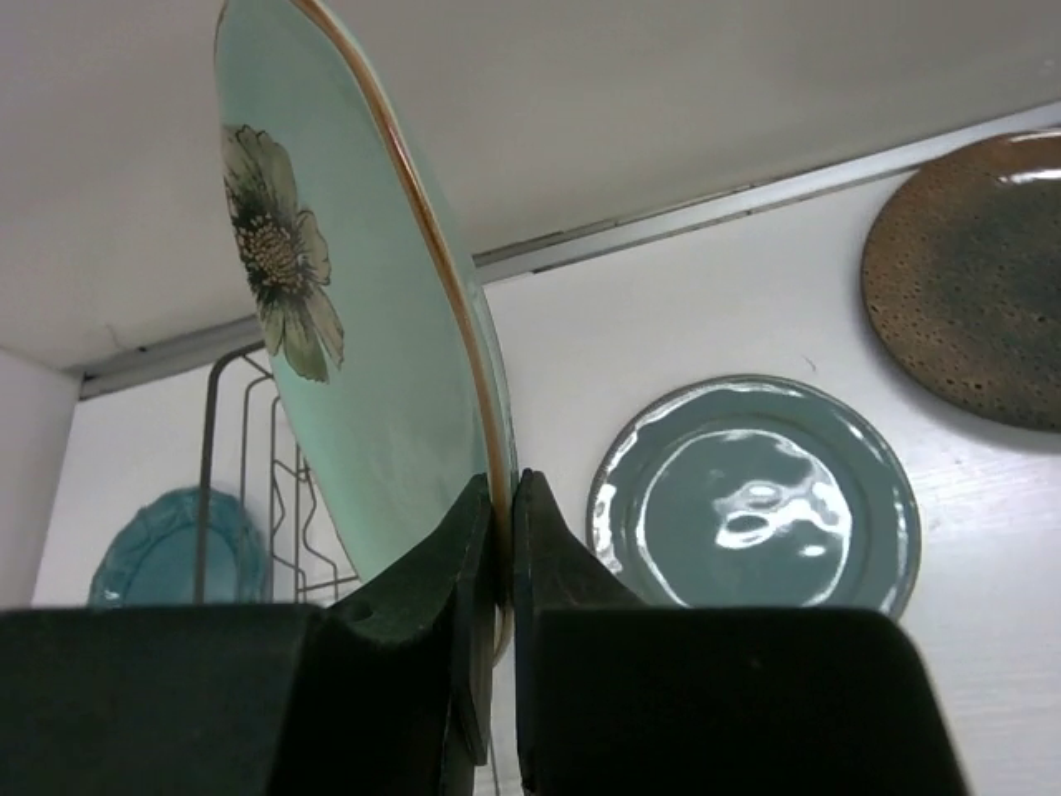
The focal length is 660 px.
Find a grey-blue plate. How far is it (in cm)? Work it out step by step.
Position in the image: (750, 490)
Edge pixels: (592, 484), (913, 500)
Size in pixels = √((913 - 592)² + (500 - 484)²) = 321 px
True size ≈ 22.2 cm
Distance = focal length × true size / size in pixels = 660 × 22.2 / 321 = 45.6 cm
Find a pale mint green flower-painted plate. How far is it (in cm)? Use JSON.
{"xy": [377, 327], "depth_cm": 19.0}
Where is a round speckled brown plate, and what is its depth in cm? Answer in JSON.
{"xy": [964, 247], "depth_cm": 48.7}
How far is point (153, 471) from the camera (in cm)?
69.1
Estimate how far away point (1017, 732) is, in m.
0.381
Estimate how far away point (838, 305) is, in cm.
51.2
